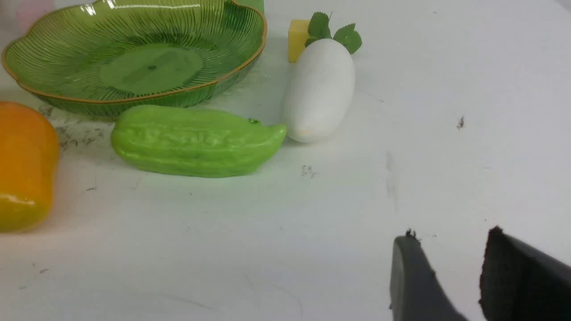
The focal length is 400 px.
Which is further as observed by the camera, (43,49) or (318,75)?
(43,49)

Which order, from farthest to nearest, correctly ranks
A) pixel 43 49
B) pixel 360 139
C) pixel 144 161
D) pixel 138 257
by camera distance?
pixel 43 49, pixel 360 139, pixel 144 161, pixel 138 257

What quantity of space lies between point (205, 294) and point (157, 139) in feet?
0.37

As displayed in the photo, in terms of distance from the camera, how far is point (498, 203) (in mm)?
290

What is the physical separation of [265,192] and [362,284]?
0.321 feet

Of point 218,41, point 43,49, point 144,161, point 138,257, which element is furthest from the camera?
point 218,41

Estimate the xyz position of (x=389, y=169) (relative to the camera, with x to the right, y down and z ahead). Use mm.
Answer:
(75, 1, 317)

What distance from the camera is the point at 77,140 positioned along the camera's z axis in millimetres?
342

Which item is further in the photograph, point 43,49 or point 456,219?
point 43,49

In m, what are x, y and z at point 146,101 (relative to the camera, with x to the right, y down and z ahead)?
(-0.118, -0.052, 0.322)

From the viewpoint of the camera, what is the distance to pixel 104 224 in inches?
10.84

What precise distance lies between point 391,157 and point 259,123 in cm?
11.2

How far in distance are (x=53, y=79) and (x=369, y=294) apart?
0.35 metres

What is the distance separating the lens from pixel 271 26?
20.31 inches

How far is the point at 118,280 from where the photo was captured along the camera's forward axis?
0.24 meters

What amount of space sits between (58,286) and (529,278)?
0.25 m

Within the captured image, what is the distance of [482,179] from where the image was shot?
0.31 m

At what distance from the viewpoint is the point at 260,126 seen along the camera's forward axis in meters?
0.29

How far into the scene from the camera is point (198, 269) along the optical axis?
0.25 metres

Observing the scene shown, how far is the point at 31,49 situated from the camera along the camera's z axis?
397mm

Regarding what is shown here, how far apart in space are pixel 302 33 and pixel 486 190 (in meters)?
0.24

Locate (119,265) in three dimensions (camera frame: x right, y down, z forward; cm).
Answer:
(-10.8, 6.1, 25.1)

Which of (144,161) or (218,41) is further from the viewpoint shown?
(218,41)
